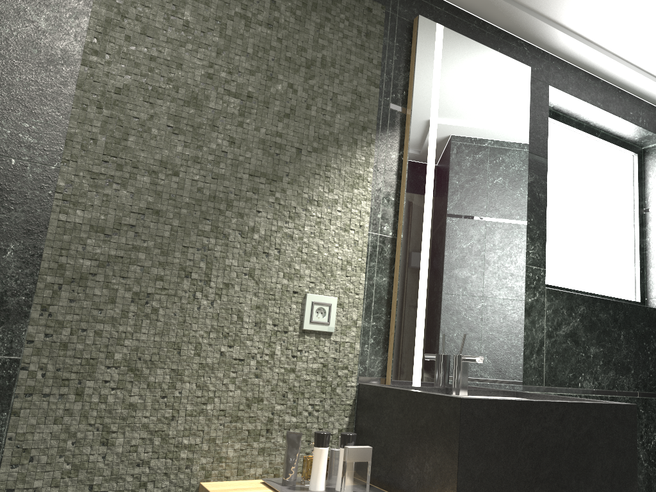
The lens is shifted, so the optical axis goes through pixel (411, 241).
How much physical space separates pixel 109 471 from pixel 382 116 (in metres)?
1.57

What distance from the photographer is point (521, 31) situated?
2.80m

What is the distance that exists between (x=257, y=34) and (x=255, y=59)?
100mm

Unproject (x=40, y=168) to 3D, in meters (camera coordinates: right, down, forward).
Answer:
(-1.08, -0.21, 1.63)

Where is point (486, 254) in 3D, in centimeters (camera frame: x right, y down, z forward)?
(33, 6, 247)

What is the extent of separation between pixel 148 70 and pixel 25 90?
1.16ft

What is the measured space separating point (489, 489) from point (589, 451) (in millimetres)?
437

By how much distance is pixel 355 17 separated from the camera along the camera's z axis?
7.59ft

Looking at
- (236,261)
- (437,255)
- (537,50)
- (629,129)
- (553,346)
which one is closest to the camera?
(236,261)

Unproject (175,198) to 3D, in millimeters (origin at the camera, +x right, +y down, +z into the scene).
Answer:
(-770, -140, 1820)

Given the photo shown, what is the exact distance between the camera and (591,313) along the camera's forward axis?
286cm

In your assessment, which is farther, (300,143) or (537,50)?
(537,50)

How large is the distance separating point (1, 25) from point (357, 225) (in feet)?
4.12

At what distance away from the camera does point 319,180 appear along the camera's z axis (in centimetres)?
212

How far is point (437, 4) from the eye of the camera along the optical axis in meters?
2.58

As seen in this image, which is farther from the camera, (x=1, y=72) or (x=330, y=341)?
(x=330, y=341)

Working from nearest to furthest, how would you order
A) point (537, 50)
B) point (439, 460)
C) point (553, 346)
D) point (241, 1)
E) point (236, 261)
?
point (439, 460) → point (236, 261) → point (241, 1) → point (553, 346) → point (537, 50)

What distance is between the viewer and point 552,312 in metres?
2.71

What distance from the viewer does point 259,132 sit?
201cm

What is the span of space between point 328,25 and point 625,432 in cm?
189

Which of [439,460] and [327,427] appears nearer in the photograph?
[439,460]

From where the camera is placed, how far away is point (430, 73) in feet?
8.00

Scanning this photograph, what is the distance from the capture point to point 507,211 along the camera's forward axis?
2.57 meters
